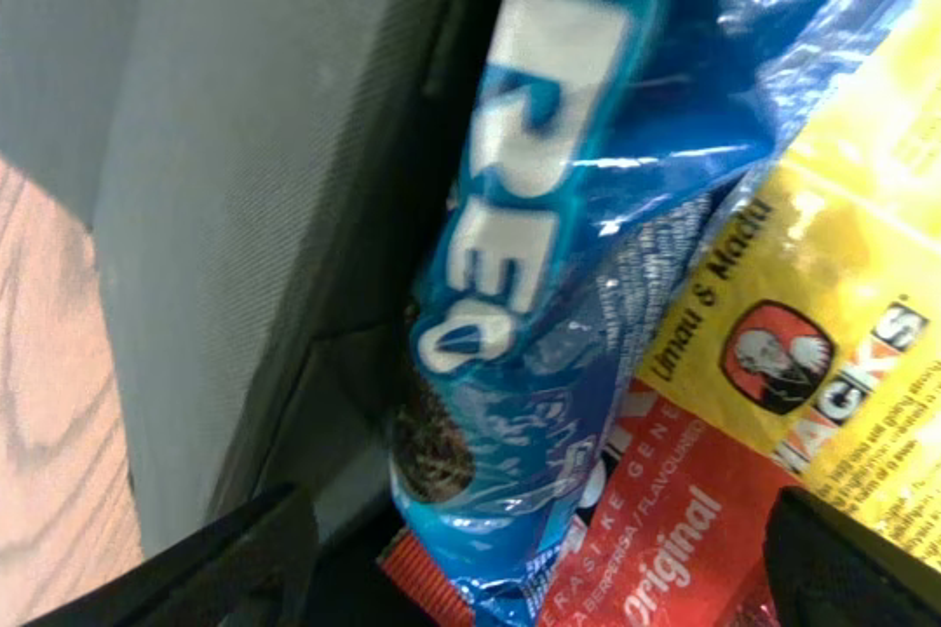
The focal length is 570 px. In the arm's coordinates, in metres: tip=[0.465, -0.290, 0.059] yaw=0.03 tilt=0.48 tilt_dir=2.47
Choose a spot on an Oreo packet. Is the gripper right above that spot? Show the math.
Oreo packet: at (622, 124)
Where the gripper would land: (541, 501)
Offset right in the picture ≈ 0.018 m
Offset up in the picture ≈ 0.059 m
Picture right, in the arm's axes = (cos(yaw), sin(yaw)) = (cos(0.03), sin(0.03)) = (1.000, 0.030)
Picture up, in the arm's axes = (-sin(yaw), cos(yaw)) = (-0.030, 1.000)
Move = offset right × picture right + offset up × picture up = 0.018 × (1.000, 0.030) + 0.059 × (-0.030, 1.000) = (0.016, 0.060) m
Target = tip + move = (0.465, -0.290) + (0.016, 0.060) = (0.481, -0.230) m
Length of the move = √(0.016² + 0.060²) = 0.062 m
Lined up (within 0.02 m)? 0.062 ≥ 0.02, so no
